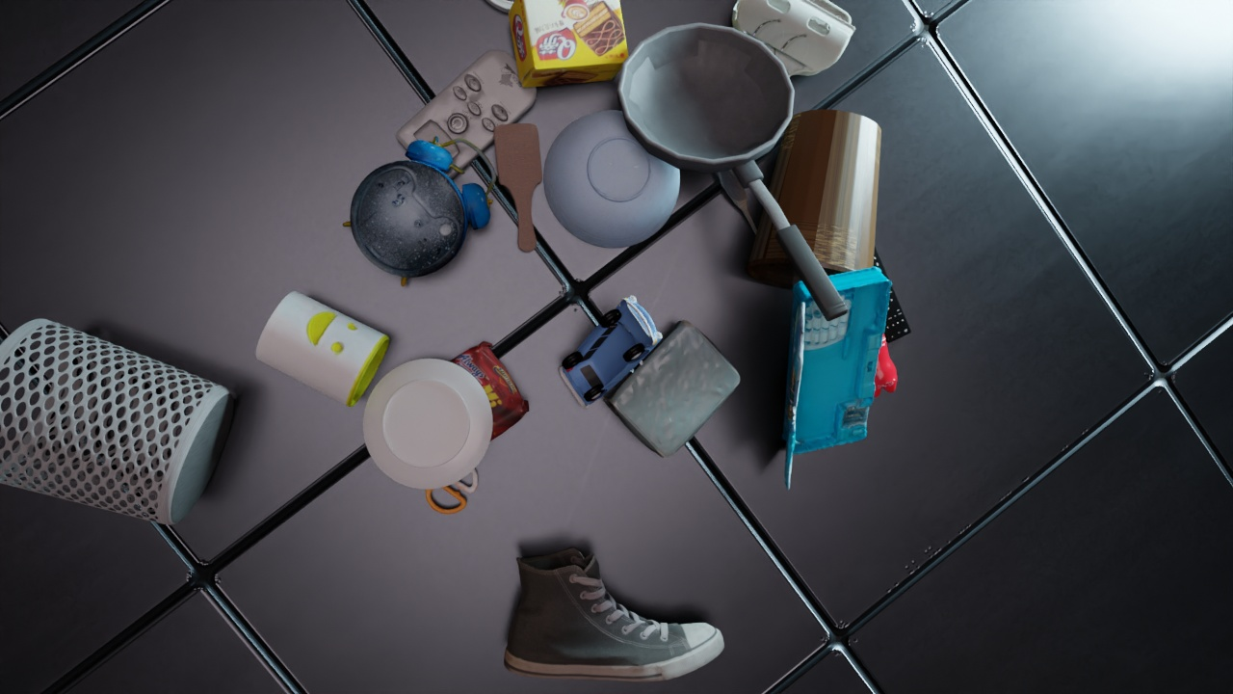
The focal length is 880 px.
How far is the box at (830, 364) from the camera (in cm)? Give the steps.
Edge pixels: (802, 281), (787, 488)
True span ≈ 21.3 cm
Apparent span = √((802 − 787)² + (488 − 281)²) = 208 px
Depth = focal length × true span ÷ apparent span = 880 × 21.3 ÷ 208 = 90.1 cm
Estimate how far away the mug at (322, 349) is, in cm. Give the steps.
Edge pixels: (266, 321), (375, 375)
True span ≈ 12.4 cm
Apparent span = √((375 − 266)² + (375 − 321)²) = 122 px
Depth = focal length × true span ÷ apparent span = 880 × 12.4 ÷ 122 = 89.4 cm
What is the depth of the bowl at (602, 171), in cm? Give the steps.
Edge pixels: (558, 134), (657, 231)
True span ≈ 14.6 cm
Apparent span = √((657 − 558)² + (231 − 134)²) = 139 px
Depth = focal length × true span ÷ apparent span = 880 × 14.6 ÷ 139 = 92.4 cm
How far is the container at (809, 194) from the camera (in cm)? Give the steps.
Edge pixels: (795, 114), (795, 281)
True span ≈ 17.8 cm
Apparent span = 281 − 114 = 167 px
Depth = focal length × true span ÷ apparent span = 880 × 17.8 ÷ 167 = 93.8 cm
